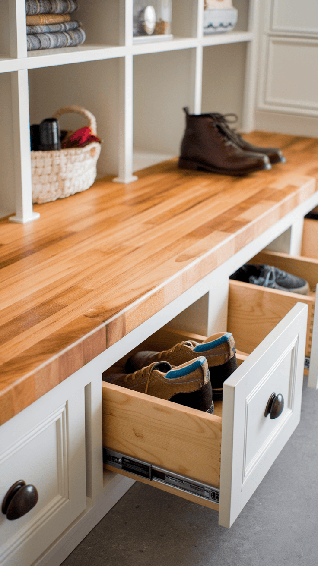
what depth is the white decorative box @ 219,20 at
337.9 cm

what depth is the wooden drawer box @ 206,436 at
207.2 cm

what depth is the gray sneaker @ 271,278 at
287.7 cm

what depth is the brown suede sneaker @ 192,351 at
232.0 cm

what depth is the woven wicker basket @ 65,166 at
272.4 cm

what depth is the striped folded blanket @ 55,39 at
265.9 cm

